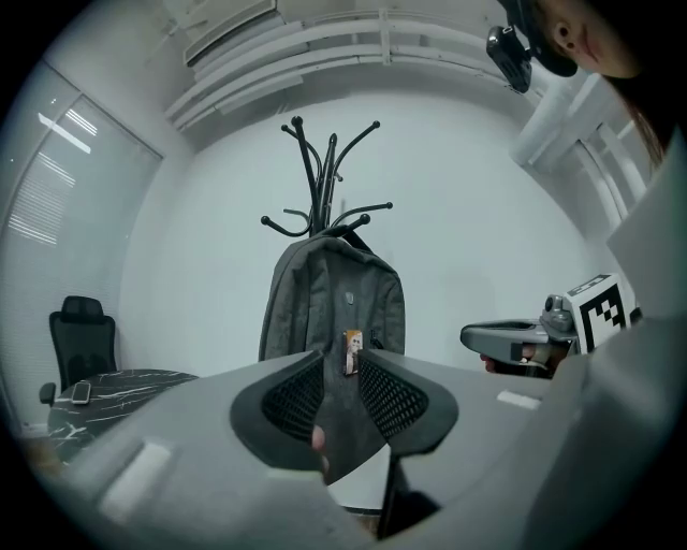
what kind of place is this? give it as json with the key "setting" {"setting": "indoor office-like room with white walls"}
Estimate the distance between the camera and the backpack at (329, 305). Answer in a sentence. The distance between the camera and the backpack at (329, 305) comes out to 0.244 meters.
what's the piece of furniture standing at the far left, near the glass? it's a black office chair with a headrest.
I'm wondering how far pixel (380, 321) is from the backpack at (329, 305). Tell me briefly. Straight-line distance, the backpack at (329, 305) to pixel (380, 321): 0.152 meters.
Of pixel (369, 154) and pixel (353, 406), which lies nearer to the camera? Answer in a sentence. Looking at pixel (369, 154) and pixel (353, 406), what sits nearer the lens is pixel (353, 406).
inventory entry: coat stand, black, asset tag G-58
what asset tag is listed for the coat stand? the coat stand's asset tag is G-58.
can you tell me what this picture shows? a fisheye view from a gripper facing a grey backpack hung on a black coat stand, with another handheld gripper and part of a person's face on the right.
